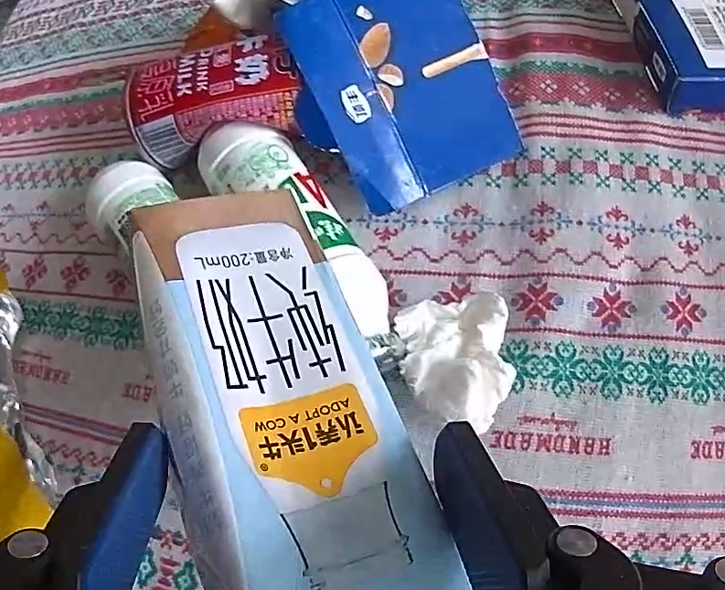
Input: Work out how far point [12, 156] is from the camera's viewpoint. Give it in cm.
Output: approximately 27.7 centimetres
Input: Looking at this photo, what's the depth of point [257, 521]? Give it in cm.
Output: approximately 9.9 centimetres
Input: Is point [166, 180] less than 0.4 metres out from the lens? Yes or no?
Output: yes
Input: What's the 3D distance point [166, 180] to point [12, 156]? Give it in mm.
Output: approximately 132 millimetres
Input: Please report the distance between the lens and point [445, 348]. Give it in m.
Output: approximately 0.178 metres
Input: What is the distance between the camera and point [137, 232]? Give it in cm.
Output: approximately 13.1 centimetres
